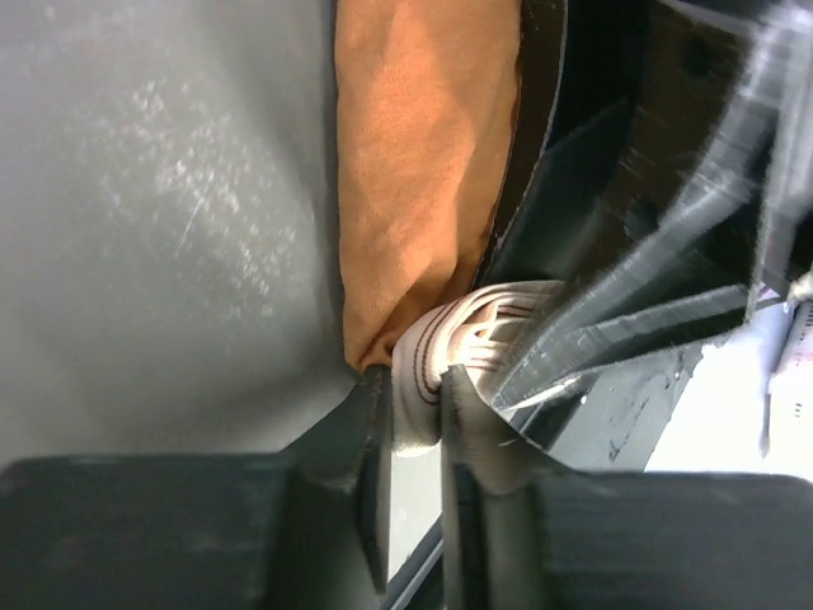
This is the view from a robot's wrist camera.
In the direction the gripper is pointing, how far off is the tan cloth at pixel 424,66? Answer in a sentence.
The approach-axis offset between the TCP and the tan cloth at pixel 424,66 is 1.6 in.
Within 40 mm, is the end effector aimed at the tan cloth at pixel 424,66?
no
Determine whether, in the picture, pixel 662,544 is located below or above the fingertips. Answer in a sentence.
Pixel 662,544 appears below the fingertips in the picture.
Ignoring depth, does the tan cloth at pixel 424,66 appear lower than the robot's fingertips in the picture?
No.
